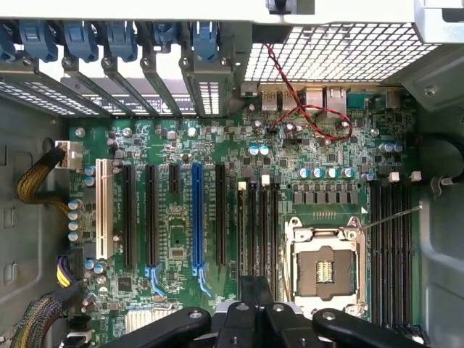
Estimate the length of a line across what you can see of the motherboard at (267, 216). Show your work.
True size ≈ 31.0 cm
Edge pixels: (70, 230), (413, 206)
Apparent size = √((413 - 70)² + (230 - 206)²) = 344 px
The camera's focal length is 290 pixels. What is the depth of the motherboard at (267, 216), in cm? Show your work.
Depth = focal length · true size / apparent size = 290 · 31.0 / 344 = 26.1 cm
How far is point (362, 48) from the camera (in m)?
0.170
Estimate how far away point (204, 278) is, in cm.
24.5
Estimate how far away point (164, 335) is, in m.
0.082
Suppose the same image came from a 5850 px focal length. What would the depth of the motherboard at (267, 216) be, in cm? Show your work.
Depth = focal length · true size / apparent size = 5850 · 31.0 / 344 = 527.2 cm
